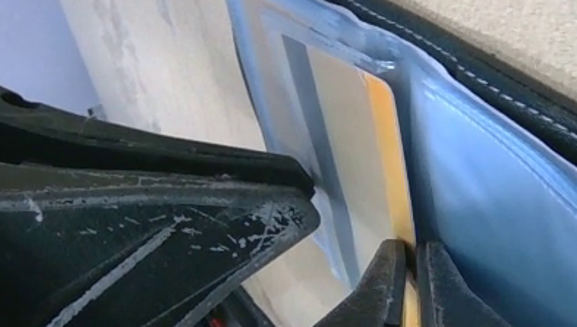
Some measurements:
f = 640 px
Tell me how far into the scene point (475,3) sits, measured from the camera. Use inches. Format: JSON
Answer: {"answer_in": 4.2}
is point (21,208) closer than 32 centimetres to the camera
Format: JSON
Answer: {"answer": true}
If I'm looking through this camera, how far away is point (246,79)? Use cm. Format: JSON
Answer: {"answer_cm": 20.4}
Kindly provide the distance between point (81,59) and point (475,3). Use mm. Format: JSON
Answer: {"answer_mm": 620}
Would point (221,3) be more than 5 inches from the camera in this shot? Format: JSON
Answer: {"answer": true}
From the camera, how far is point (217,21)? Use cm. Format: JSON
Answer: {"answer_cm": 23.9}
